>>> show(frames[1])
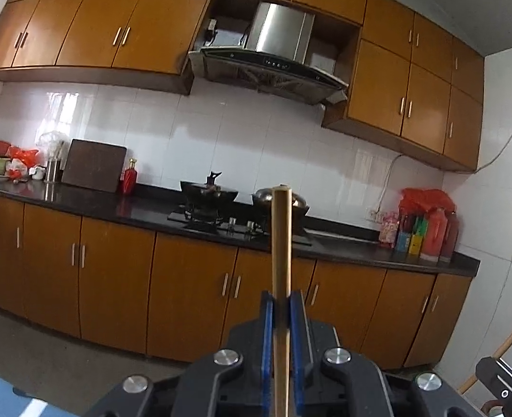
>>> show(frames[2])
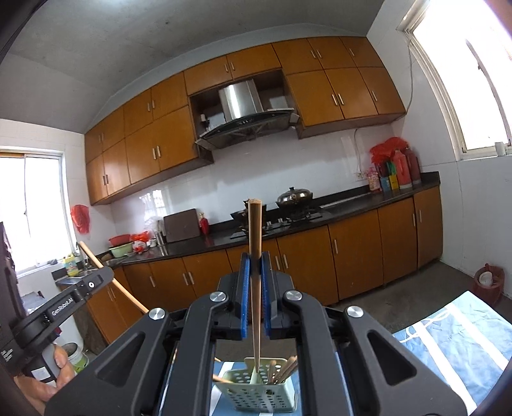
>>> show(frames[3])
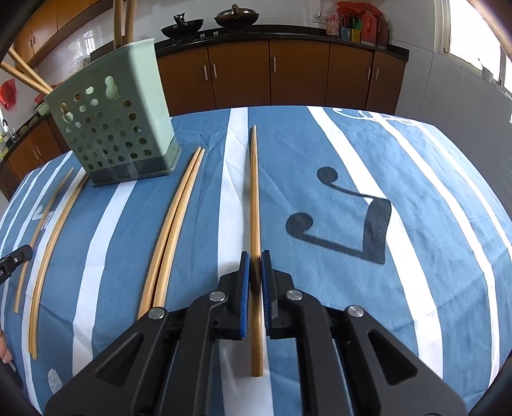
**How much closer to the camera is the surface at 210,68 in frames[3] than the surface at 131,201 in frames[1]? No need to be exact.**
0.6m.

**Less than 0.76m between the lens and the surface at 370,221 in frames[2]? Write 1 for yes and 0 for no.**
0

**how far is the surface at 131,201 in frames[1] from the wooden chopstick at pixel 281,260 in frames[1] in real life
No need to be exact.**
Roughly 1.6m.

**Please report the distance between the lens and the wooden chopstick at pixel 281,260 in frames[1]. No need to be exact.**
Roughly 0.1m.

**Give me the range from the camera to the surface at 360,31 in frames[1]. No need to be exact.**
Roughly 1.5m.

